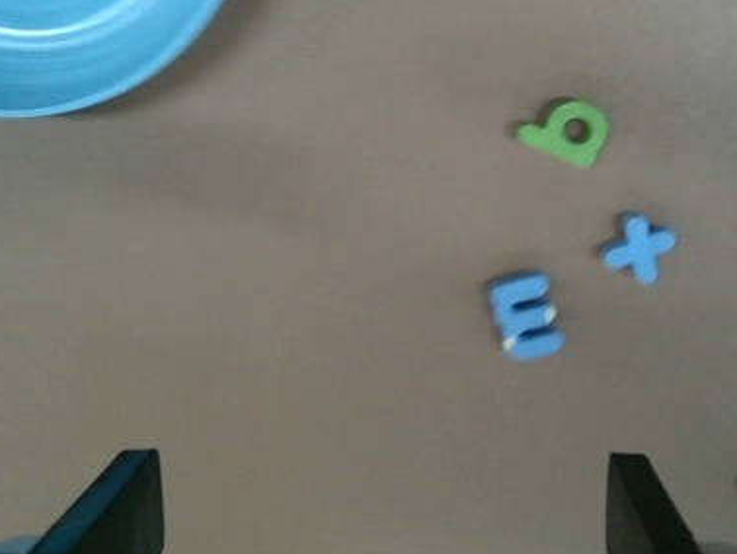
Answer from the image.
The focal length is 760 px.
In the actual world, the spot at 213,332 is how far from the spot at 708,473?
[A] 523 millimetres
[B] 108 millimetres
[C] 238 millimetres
C
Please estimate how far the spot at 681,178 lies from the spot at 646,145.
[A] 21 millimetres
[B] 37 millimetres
A
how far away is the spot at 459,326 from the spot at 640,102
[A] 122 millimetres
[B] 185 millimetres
A
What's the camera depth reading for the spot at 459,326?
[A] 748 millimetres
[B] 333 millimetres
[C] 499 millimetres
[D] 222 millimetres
B
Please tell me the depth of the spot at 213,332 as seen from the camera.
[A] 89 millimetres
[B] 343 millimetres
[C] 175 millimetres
B
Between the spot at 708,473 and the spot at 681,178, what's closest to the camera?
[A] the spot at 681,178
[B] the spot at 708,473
A
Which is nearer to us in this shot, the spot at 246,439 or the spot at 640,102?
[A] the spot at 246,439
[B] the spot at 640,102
B
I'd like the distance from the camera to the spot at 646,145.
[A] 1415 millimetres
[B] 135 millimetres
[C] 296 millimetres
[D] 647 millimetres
C
